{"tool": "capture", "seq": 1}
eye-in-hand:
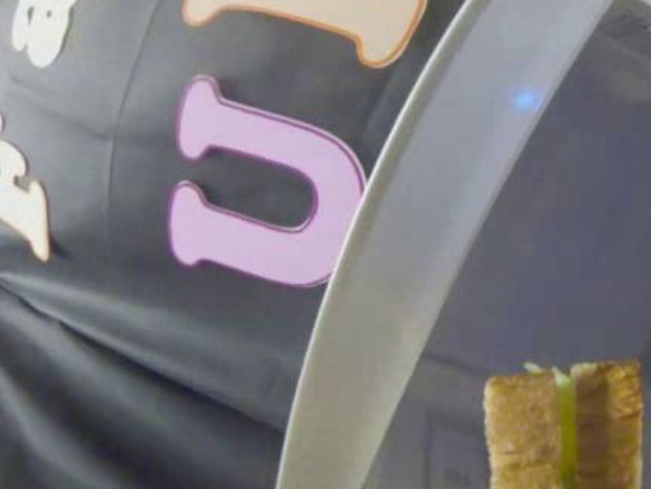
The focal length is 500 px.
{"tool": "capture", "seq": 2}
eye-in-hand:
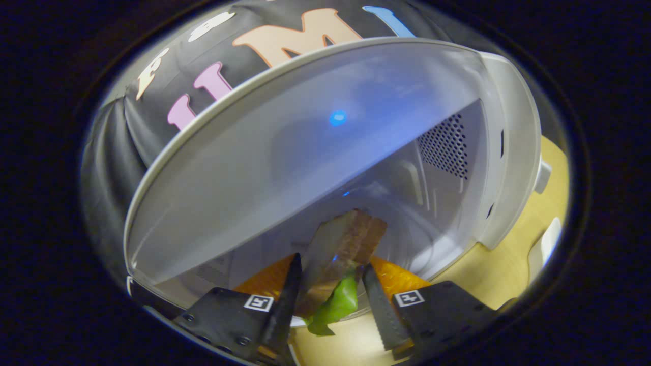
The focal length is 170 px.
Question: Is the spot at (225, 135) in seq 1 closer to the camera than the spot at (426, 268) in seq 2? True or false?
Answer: false

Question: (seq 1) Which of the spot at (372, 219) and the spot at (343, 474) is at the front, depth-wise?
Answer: the spot at (372, 219)

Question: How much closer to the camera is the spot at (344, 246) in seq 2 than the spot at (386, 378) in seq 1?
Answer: 0.05 metres

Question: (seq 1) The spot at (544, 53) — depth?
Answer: ~0.10 metres

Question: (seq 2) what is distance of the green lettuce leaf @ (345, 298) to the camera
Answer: ~0.08 metres

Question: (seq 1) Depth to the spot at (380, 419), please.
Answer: ~0.14 metres

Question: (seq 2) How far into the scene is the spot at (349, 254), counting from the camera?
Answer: ~0.09 metres

